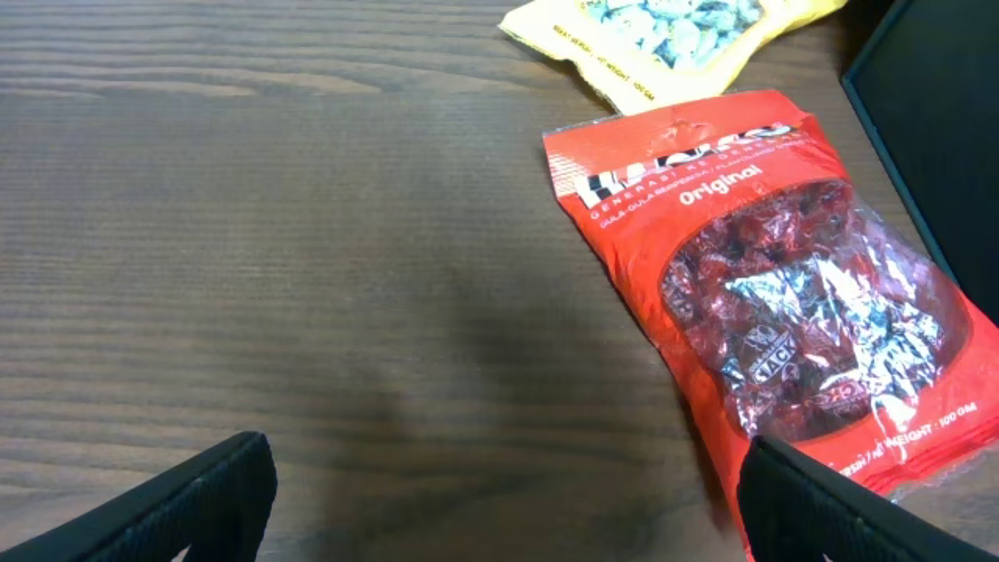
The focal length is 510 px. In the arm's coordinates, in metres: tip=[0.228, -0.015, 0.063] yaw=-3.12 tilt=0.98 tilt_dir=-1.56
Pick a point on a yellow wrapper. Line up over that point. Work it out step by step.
Yellow wrapper: at (661, 52)
Where the gripper would land: (494, 506)
Error right in the image: about 0.075 m
Error up in the image: about 0.195 m
Image right, in the arm's axes = (cos(yaw), sin(yaw)) = (cos(-3.12), sin(-3.12)) = (-1.000, -0.022)
Image up, in the arm's axes = (-sin(yaw), cos(yaw)) = (0.022, -1.000)
Move = error right * image right + error up * image up = 0.075 * (-1.000, -0.022) + 0.195 * (0.022, -1.000) = (-0.071, -0.197) m
Target = tip + move = (0.228, -0.015) + (-0.071, -0.197) = (0.157, -0.212) m
Length of the move = sqrt((-0.071)^2 + (-0.197)^2) = 0.209 m
Lined up to begin with (within 0.02 m)? 0.209 >= 0.02, so no
